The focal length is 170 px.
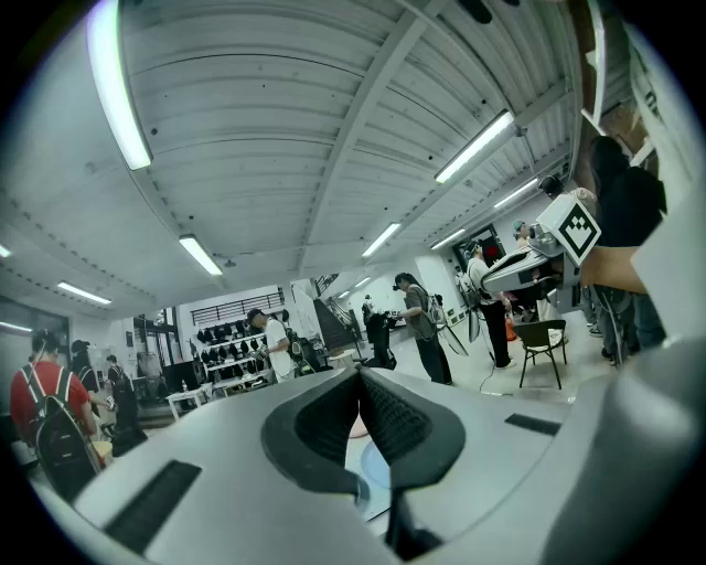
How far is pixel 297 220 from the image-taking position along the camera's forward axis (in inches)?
96.21

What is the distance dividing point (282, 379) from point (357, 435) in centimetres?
159.4

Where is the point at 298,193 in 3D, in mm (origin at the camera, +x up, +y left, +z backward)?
(1190, 735, -1934)

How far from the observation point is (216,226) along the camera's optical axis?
73.32 inches

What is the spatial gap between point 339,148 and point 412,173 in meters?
1.28

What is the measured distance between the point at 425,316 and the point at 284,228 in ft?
8.07

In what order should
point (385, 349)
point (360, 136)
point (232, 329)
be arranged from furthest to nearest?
point (232, 329)
point (385, 349)
point (360, 136)

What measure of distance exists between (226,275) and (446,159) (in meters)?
4.72

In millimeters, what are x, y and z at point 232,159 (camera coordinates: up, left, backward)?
(1200, 1167, -1141)

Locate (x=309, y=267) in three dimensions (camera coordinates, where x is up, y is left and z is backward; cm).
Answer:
(49.8, 126.3, -447.6)

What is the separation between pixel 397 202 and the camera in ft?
9.07

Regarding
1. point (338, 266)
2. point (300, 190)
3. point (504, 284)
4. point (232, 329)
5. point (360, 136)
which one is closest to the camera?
point (504, 284)

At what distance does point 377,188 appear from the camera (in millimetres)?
2283

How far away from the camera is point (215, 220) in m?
1.74

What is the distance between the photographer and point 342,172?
1.83m

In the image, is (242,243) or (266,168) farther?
(242,243)

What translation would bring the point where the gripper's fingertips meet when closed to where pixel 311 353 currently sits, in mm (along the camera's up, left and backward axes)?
(-1337, 902, -3103)

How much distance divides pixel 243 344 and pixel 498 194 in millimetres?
6583

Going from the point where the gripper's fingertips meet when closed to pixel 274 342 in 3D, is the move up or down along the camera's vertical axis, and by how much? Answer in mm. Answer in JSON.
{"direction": "down", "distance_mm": 616}

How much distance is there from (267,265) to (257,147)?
2777 millimetres

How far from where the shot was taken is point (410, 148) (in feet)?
5.47

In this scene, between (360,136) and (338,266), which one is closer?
(360,136)

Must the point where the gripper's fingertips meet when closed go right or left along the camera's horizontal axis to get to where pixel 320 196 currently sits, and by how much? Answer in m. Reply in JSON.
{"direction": "left", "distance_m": 0.460}

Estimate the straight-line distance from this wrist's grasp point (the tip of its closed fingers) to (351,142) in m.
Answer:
1.84

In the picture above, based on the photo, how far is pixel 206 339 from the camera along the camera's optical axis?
2.59 meters

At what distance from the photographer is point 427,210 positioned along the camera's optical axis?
2.94 metres

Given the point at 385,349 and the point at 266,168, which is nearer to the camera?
the point at 266,168
